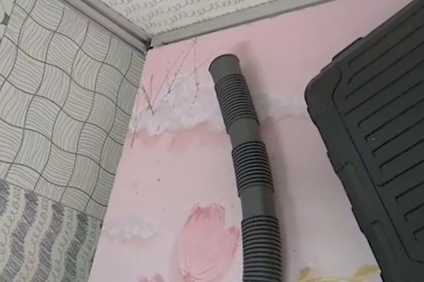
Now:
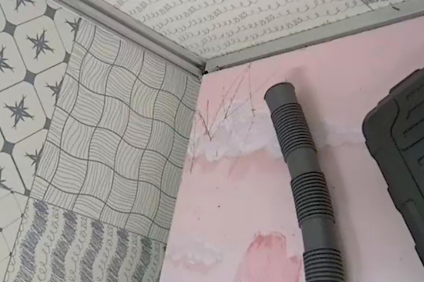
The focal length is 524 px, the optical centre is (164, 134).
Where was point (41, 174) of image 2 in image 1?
out of view
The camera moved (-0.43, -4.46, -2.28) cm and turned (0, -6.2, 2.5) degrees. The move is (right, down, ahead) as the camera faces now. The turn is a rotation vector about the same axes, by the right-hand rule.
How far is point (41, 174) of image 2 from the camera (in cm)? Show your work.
In image 1: out of view, so can't triangulate
Depth by eye: about 87.9 cm
